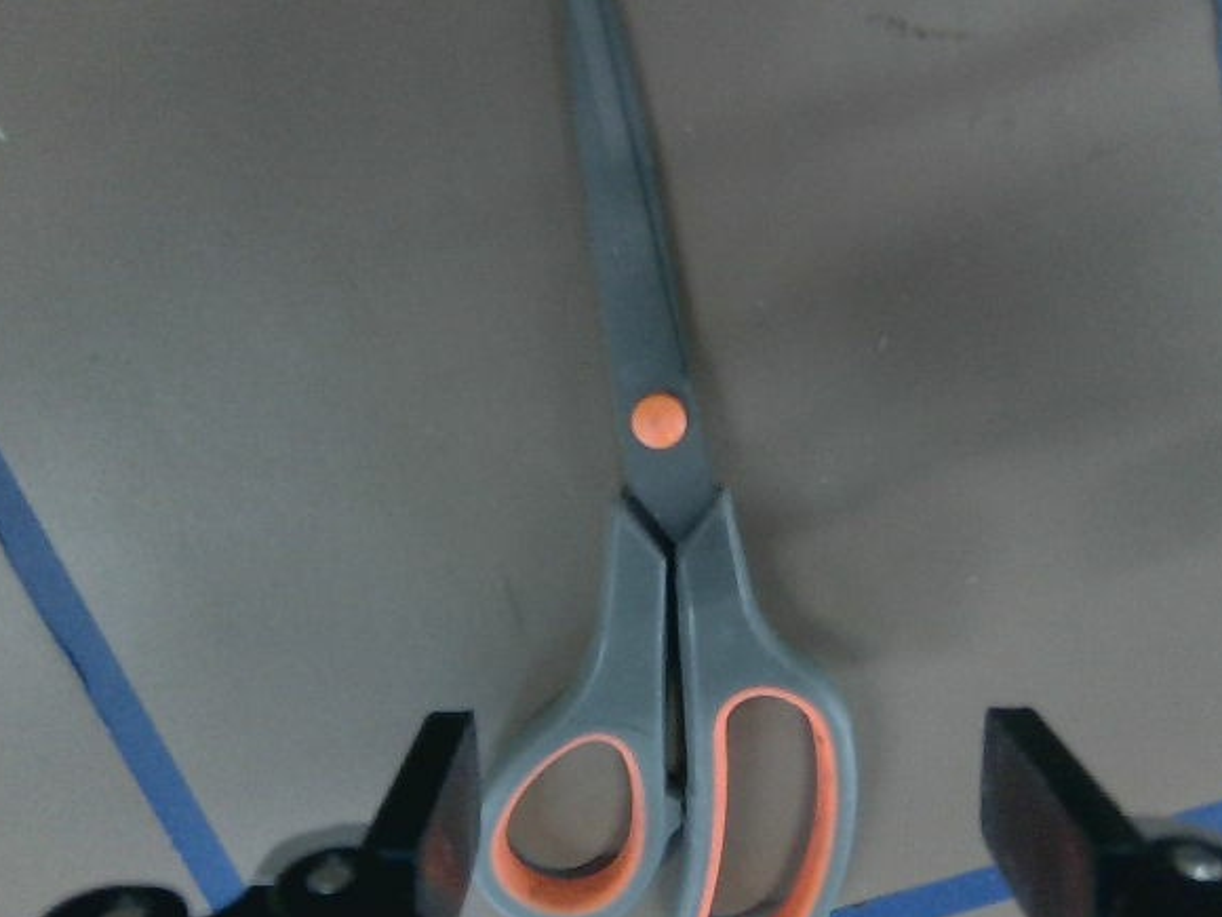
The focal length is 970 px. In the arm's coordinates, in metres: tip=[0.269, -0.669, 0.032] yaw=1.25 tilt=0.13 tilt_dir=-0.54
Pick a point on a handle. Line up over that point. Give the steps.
Handle: at (736, 660)
Spot straight below the gripper: (717, 719)
Gap right in the image ≈ 0.003 m
Gap up in the image ≈ 0.013 m
Image right, in the arm's axes = (cos(yaw), sin(yaw)) = (cos(1.25), sin(1.25)) = (0.315, 0.949)
Image up, in the arm's axes = (-sin(yaw), cos(yaw)) = (-0.949, 0.315)
Move = gap right × image right + gap up × image up = 0.003 × (0.315, 0.949) + 0.013 × (-0.949, 0.315) = (-0.011, 0.007) m
Target = tip + move = (0.269, -0.669) + (-0.011, 0.007) = (0.258, -0.662) m
Distance to move = √((-0.011)² + 0.007²) = 0.013 m
Lined up before the move (within 0.02 m)? 0.013 < 0.02, so yes
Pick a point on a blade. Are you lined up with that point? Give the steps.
Blade: at (671, 481)
Spot straight below the gripper: (717, 719)
Gap right in the image ≈ -0.009 m
Gap up in the image ≈ 0.047 m
Image right, in the arm's axes = (cos(yaw), sin(yaw)) = (cos(1.25), sin(1.25)) = (0.315, 0.949)
Image up, in the arm's axes = (-sin(yaw), cos(yaw)) = (-0.949, 0.315)
Move = gap right × image right + gap up × image up = -0.009 × (0.315, 0.949) + 0.047 × (-0.949, 0.315) = (-0.047, 0.006) m
Target = tip + move = (0.269, -0.669) + (-0.047, 0.006) = (0.222, -0.663) m
Distance to move = √((-0.047)² + 0.006²) = 0.047 m
Lined up (within 0.02 m)? 0.047 ≥ 0.02, so no
